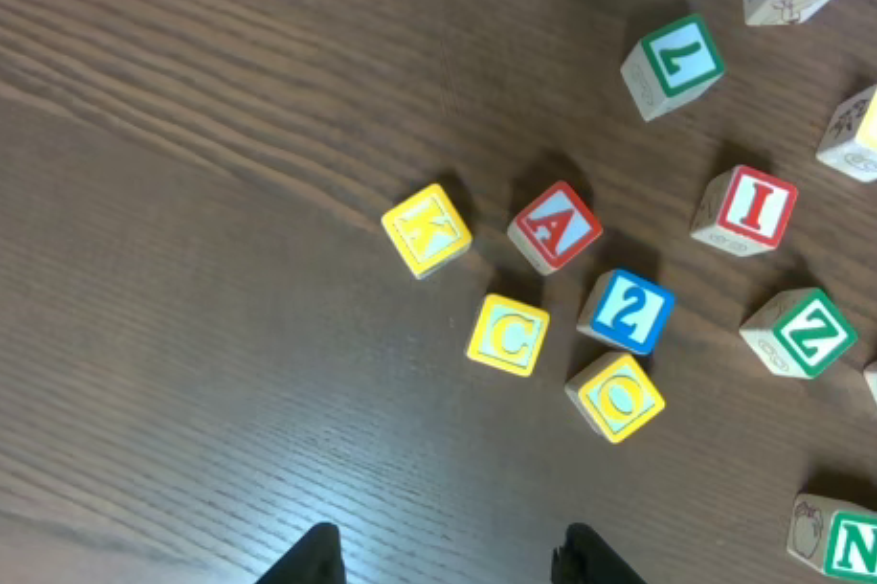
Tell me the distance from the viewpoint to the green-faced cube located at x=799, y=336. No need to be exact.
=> 274 millimetres
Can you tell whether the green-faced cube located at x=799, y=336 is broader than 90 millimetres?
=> no
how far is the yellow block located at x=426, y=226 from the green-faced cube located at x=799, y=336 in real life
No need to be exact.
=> 172 millimetres
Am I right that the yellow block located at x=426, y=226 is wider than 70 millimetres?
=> no
